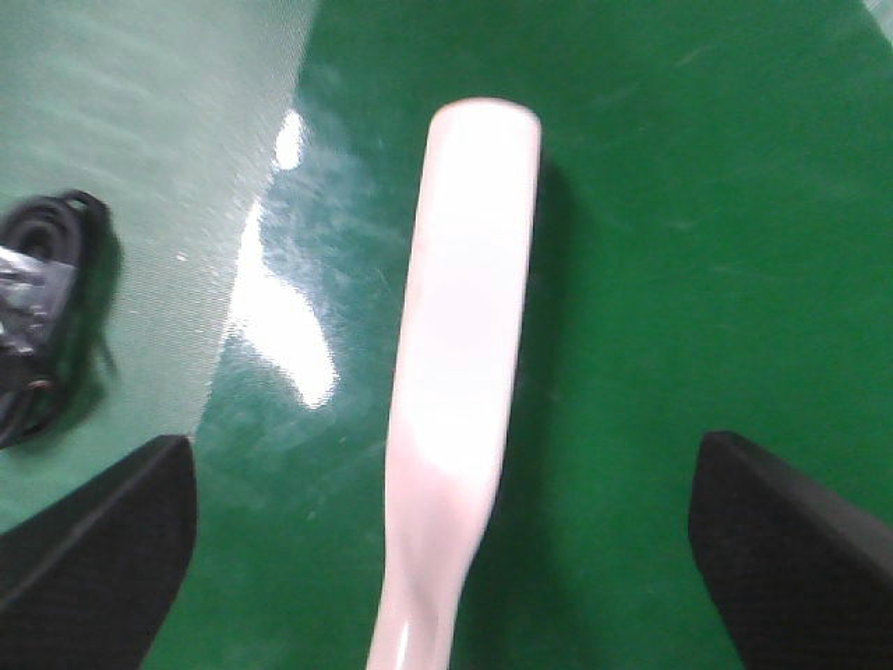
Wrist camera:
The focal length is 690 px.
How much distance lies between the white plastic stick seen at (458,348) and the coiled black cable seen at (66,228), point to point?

~6.6 in

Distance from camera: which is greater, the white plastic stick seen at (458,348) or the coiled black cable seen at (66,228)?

The coiled black cable

